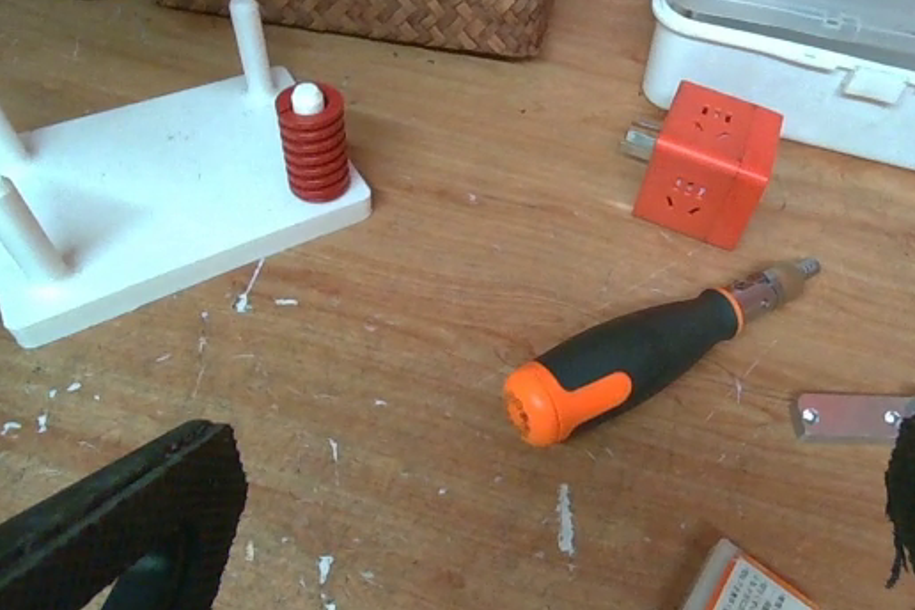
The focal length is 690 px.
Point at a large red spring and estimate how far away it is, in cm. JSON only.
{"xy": [309, 109], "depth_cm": 30.5}
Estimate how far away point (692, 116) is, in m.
0.36
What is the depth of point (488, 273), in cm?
34.6
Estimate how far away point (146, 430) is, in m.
0.27
